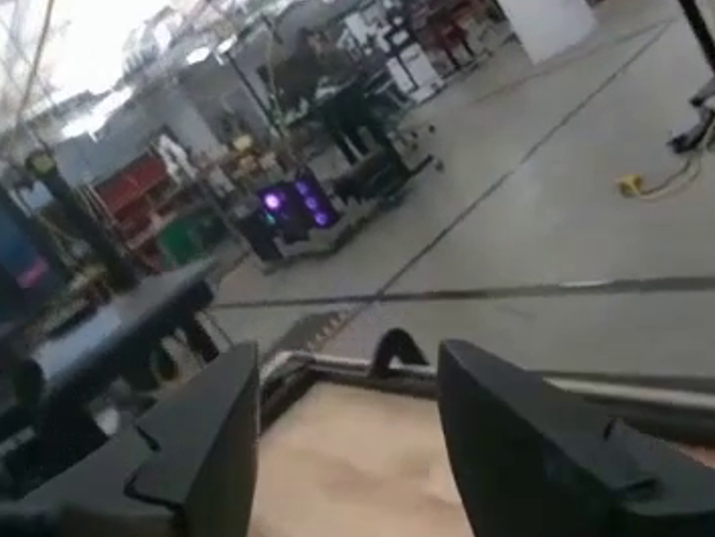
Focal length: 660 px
**Can you tell if pixel (576,112) is more than 2 metres away from the camera? Reply YES or NO.**
YES

**Checking: how far is pixel (383,229) from my camera right now?**
About 4.73 metres

**Work out which of pixel (252,388) and pixel (681,39) is closer to the camera.**
Pixel (252,388)

**Depth comparison between pixel (588,1) and pixel (602,276): which is farther?**
Pixel (588,1)

**How much is the distance from pixel (588,1) to pixel (252,388)?**
About 6.25 metres

**How distant is pixel (681,39) from pixel (576,112)?**
About 0.79 metres

**Pixel (319,386) is how far from the camera?**
About 0.83 metres

**Find the distance between pixel (383,229) and pixel (602,276).**
About 2.29 metres

